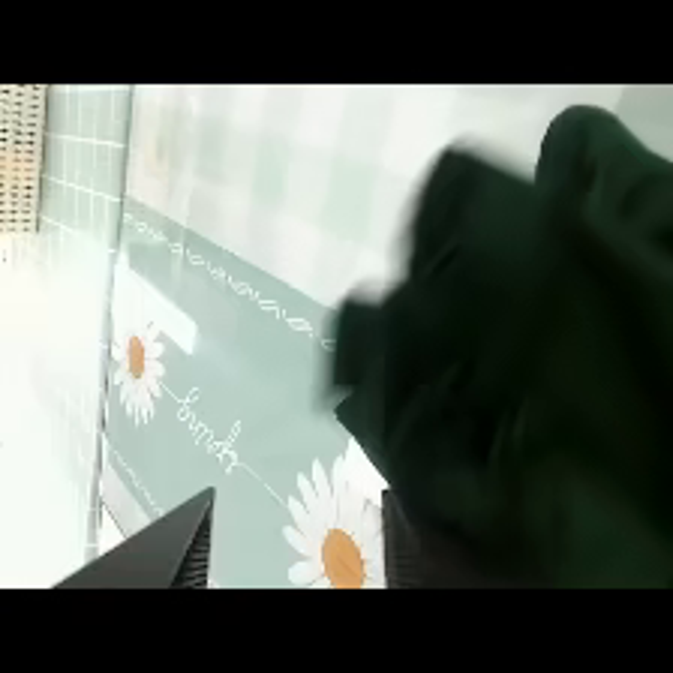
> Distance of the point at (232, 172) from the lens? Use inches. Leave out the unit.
18.1
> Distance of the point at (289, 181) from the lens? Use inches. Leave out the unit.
15.9
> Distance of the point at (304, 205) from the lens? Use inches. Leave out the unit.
15.5
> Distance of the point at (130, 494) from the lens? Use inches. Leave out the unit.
27.4
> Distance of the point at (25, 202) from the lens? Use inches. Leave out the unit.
33.9
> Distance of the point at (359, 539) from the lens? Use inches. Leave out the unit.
15.1
